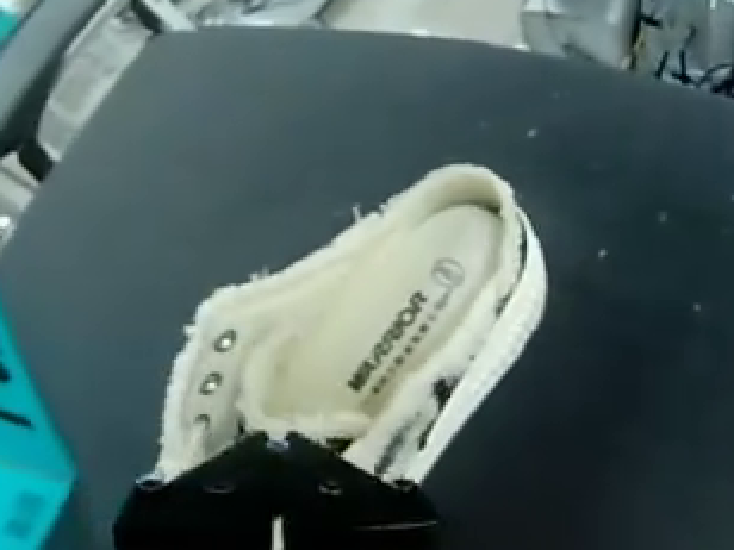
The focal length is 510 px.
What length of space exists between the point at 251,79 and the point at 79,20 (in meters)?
0.913

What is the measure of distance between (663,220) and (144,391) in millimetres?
325

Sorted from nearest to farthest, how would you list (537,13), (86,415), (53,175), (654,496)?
1. (654,496)
2. (86,415)
3. (53,175)
4. (537,13)

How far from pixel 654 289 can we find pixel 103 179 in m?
0.496

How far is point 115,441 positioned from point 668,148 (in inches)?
15.00

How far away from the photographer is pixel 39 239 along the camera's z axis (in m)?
0.491

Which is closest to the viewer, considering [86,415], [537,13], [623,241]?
[623,241]

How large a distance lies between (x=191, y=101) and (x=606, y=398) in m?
0.433

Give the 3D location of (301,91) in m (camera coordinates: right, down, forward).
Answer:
(-0.048, -0.142, 0.371)

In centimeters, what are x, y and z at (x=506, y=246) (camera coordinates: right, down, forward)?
(5.3, -1.0, 18.7)

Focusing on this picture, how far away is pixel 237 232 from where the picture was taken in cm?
33.4

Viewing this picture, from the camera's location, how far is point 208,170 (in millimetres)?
381

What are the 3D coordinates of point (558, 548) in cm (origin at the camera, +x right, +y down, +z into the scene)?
(8.3, 11.0, 17.3)

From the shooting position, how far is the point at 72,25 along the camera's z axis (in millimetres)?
965

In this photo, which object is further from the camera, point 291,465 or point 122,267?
point 122,267

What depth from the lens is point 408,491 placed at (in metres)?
0.089

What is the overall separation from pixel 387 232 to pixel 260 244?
128mm

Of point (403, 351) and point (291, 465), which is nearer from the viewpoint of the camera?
point (291, 465)

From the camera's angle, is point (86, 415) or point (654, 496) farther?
point (86, 415)

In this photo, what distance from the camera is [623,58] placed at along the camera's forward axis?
33.47 inches

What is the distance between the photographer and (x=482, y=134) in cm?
27.7

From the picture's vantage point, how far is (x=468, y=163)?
27.3 cm

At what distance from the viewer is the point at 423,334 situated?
20.7cm
